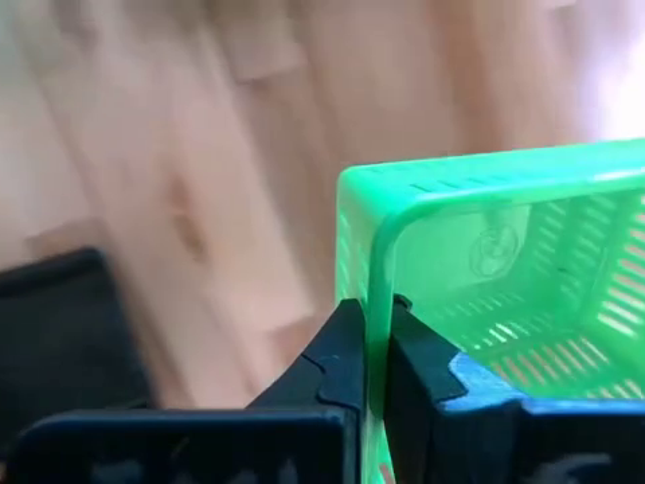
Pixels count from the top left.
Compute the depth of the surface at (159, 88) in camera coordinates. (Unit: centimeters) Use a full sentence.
The distance between the lens and the surface at (159, 88) is 24.0 centimeters.

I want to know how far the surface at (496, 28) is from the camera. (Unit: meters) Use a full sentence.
The range from the camera to the surface at (496, 28) is 0.288 meters.

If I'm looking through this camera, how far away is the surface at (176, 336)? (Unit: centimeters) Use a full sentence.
The depth of the surface at (176, 336) is 25.8 centimeters.

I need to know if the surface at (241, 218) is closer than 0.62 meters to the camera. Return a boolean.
True

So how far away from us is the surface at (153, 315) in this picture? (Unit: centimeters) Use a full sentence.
From the lens, the surface at (153, 315) is about 25.3 centimeters away.

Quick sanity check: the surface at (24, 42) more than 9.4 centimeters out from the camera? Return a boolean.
True

